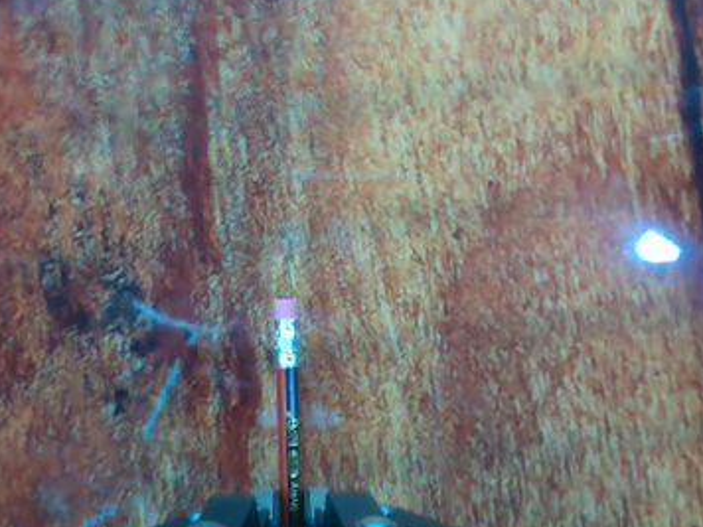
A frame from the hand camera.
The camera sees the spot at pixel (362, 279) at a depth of 11 inches.
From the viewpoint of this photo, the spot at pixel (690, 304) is 12 inches away.
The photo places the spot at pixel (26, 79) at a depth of 11 inches.
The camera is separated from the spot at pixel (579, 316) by 12 inches.
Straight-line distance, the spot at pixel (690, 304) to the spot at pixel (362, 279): 4 inches.
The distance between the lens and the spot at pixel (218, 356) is 11 inches.
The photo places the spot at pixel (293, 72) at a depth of 11 inches.
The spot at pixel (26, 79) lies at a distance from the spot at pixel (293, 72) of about 3 inches.
